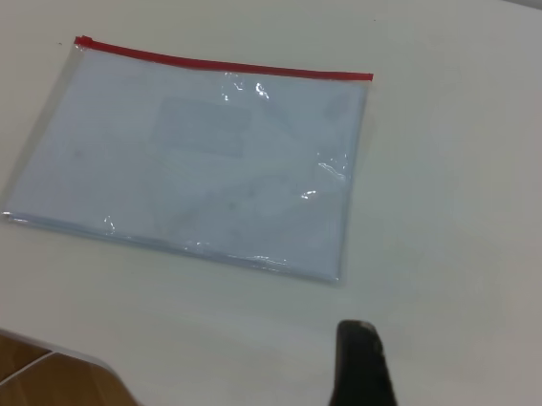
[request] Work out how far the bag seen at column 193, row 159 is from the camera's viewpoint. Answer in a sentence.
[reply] Measured from the camera, the bag seen at column 193, row 159 is 56 cm away.
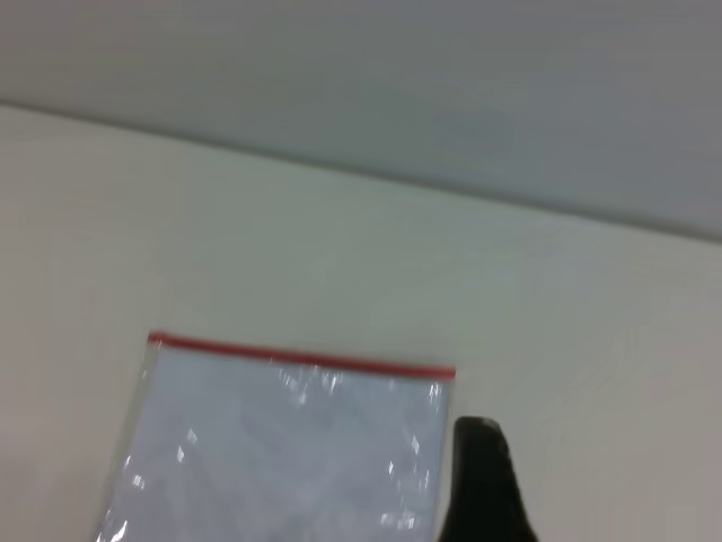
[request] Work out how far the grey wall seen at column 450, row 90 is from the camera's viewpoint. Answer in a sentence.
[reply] Measured from the camera, the grey wall seen at column 450, row 90 is 67 cm away.
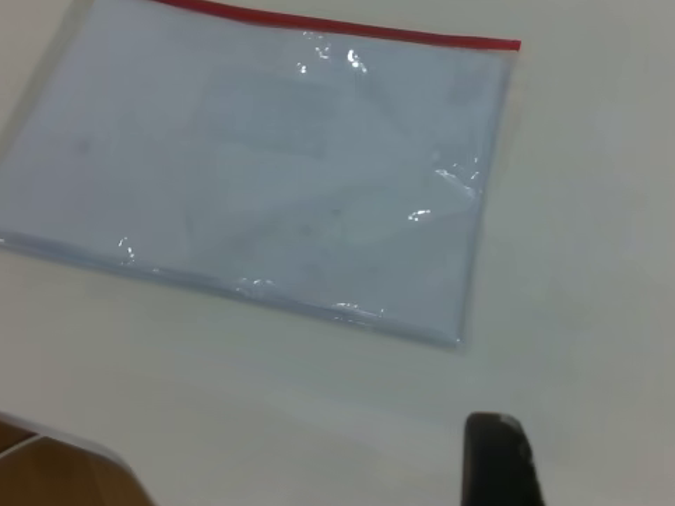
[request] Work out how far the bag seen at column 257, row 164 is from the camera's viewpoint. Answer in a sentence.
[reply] Measured from the camera, the bag seen at column 257, row 164 is 56 cm away.
